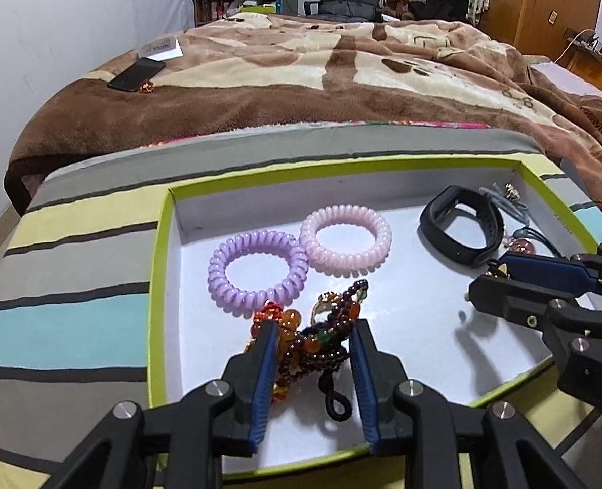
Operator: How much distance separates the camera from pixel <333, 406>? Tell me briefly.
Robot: 114 mm, roughly.
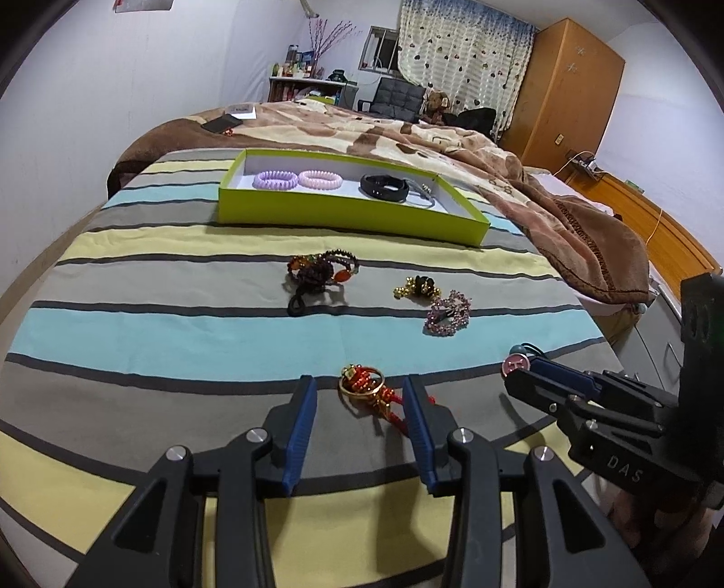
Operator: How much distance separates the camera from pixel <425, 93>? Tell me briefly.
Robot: 1909 mm, roughly.
